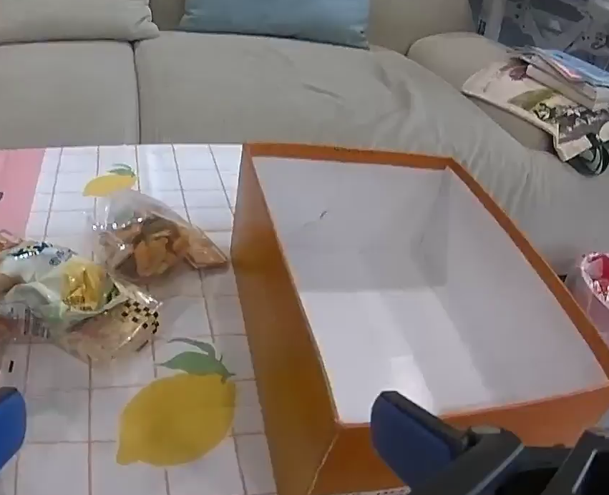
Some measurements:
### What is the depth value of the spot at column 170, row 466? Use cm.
31.4 cm.

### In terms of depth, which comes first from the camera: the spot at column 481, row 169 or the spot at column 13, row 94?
The spot at column 13, row 94.

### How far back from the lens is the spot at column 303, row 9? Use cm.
114.6 cm.

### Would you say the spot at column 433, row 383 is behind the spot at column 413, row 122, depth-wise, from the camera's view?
No.

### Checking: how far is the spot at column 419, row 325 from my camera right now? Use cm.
47.5 cm.

